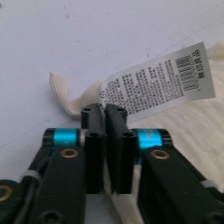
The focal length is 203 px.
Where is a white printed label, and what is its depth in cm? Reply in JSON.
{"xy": [159, 84], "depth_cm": 10.8}
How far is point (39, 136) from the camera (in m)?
0.114
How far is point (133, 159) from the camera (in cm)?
7.6
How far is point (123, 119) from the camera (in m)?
0.089
